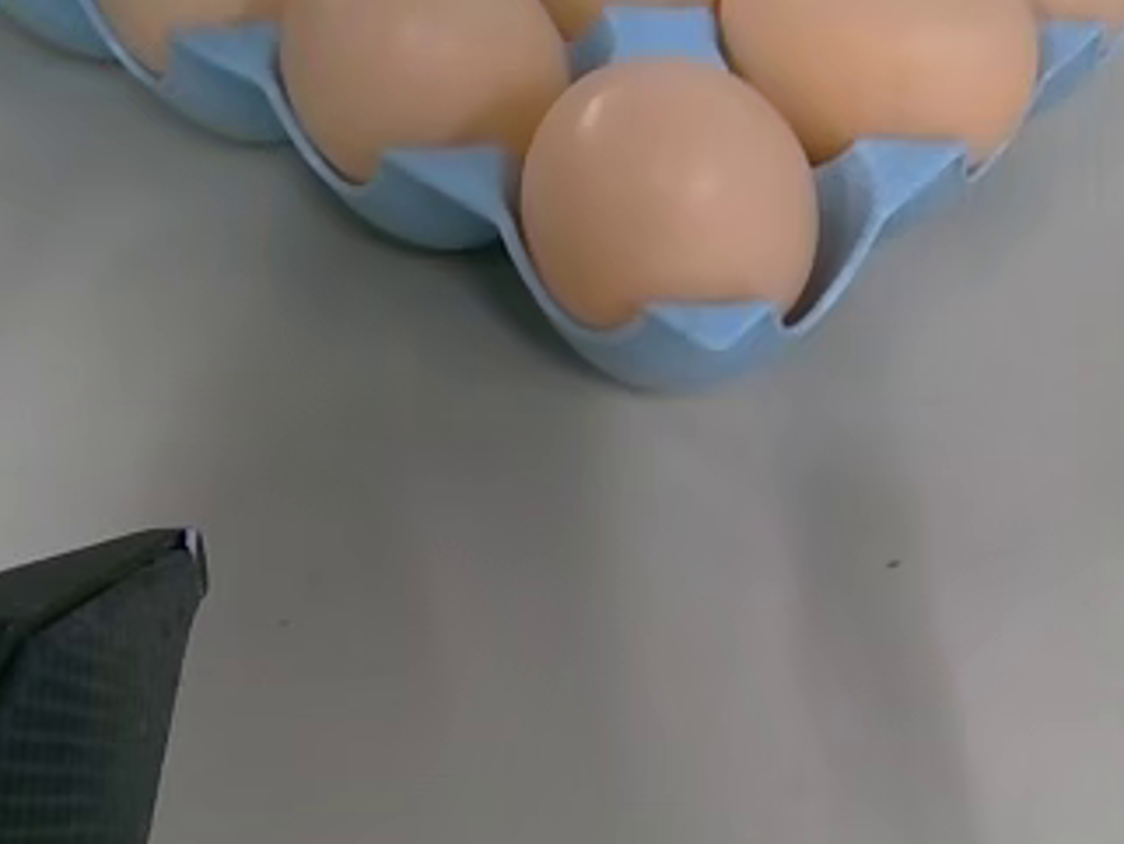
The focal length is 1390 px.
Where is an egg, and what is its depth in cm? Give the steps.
Position in the image: (877, 15)
Edge pixels: (723, 32), (1034, 25)
Apparent size = sqrt((1034 - 723)**2 + (32 - 25)**2) = 311 px
Real size ~ 4.7 cm
Depth = focal length * real size / apparent size = 1390 * 4.7 / 311 = 21.0 cm
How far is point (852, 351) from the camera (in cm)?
21.7
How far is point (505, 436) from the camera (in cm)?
20.3
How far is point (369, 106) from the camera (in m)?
0.198
